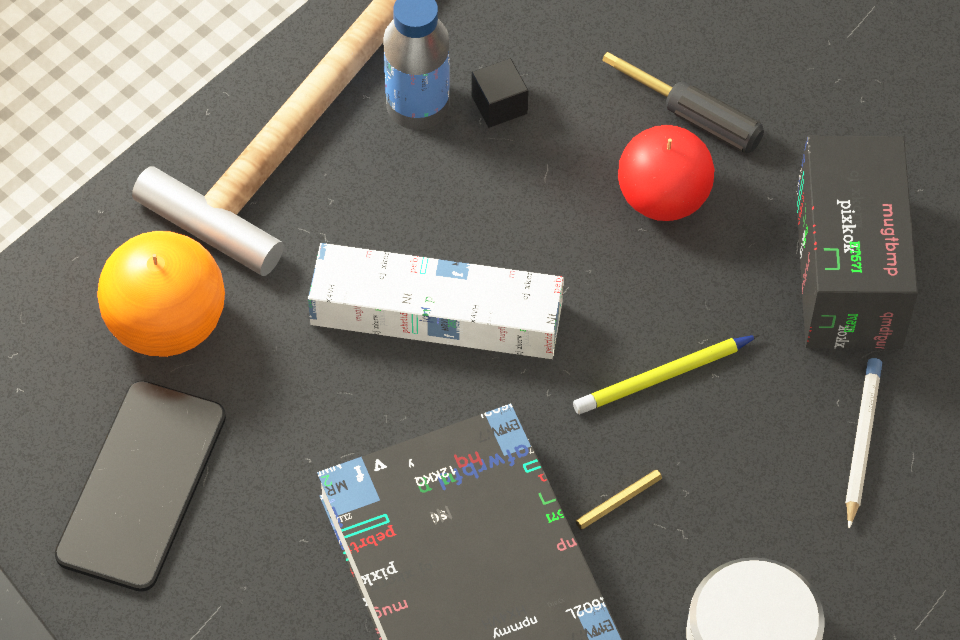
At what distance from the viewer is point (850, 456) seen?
1.845 meters

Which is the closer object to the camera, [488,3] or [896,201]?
[896,201]

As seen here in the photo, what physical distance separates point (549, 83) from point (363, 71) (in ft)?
0.439

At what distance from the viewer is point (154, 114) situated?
3094 millimetres

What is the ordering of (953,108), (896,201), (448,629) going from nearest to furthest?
(448,629) < (896,201) < (953,108)

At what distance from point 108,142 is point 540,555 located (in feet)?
4.668

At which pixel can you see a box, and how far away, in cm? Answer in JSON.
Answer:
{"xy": [436, 300], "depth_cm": 186.2}

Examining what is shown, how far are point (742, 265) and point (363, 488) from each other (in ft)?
1.052

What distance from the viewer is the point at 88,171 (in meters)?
3.056

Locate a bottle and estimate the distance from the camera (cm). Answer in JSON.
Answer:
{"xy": [416, 65], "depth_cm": 190.8}

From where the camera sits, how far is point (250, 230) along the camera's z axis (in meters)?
1.901

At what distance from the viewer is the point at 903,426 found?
73.10 inches

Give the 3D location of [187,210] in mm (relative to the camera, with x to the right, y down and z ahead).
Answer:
(-201, -75, 1911)

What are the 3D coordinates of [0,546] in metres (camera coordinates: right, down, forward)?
(-0.311, 0.147, 1.809)

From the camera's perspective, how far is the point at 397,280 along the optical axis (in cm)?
187.0

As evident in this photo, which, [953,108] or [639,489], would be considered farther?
[953,108]

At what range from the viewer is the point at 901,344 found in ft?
6.171

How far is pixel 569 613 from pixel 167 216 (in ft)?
1.346

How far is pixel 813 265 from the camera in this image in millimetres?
1845
